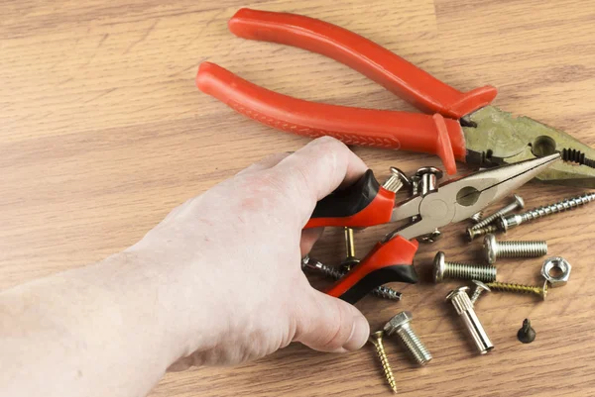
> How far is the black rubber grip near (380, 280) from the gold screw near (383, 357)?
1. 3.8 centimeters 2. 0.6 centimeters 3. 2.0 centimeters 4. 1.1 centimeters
1.
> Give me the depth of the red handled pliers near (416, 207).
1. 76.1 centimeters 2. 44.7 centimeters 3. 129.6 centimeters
2.
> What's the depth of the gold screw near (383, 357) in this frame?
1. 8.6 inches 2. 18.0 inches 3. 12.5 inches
2.
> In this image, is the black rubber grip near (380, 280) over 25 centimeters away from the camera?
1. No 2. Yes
2.
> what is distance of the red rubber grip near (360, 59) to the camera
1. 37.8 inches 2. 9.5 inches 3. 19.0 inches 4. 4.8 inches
3.
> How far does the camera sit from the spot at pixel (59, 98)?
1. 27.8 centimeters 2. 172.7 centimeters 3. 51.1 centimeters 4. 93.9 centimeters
3.
